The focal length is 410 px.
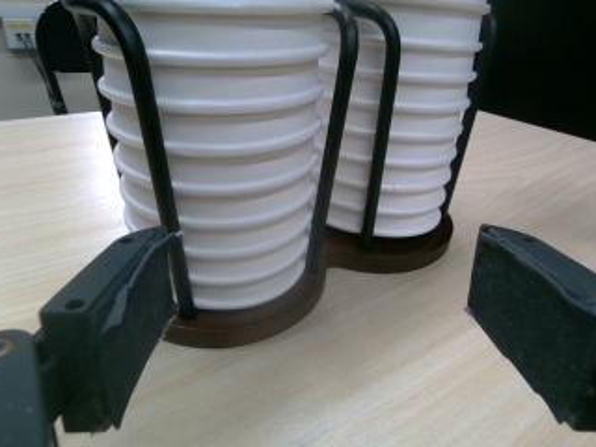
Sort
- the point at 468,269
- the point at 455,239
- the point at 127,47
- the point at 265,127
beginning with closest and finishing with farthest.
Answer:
the point at 127,47 → the point at 265,127 → the point at 468,269 → the point at 455,239

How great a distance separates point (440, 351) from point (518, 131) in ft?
1.348

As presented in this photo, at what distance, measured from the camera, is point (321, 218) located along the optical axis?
7.48 inches

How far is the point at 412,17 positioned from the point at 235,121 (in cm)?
9.8

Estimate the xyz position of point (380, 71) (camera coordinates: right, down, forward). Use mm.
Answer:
(37, -69, 184)

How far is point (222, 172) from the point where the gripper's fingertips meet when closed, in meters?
0.050

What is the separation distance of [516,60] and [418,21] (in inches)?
28.57

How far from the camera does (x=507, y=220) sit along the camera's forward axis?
29.2cm

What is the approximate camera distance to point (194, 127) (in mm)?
132

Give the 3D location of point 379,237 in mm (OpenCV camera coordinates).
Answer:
(46, 8, 232)

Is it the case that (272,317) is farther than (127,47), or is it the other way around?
(272,317)

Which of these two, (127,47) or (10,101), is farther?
(10,101)

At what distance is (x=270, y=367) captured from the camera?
165 millimetres

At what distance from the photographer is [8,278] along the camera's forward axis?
0.199m

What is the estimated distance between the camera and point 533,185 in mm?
351

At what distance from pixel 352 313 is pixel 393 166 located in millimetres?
75

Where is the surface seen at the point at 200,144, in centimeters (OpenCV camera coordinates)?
(-3.3, -2.7, 13.5)

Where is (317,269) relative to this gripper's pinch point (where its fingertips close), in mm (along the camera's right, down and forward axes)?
(5, 15, 90)

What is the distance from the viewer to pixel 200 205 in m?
0.148

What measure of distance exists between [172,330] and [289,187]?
77 millimetres

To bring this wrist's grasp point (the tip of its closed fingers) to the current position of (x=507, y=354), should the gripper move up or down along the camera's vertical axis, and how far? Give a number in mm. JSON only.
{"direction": "down", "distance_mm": 21}

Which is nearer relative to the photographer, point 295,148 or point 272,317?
point 295,148

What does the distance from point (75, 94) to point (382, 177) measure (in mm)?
1446

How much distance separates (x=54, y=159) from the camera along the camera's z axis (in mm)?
331

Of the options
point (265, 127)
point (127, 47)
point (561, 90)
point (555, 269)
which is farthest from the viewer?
point (561, 90)

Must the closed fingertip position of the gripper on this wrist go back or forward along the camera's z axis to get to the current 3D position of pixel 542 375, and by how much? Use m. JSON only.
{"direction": "back", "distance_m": 0.035}

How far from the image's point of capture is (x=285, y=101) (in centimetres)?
13.8
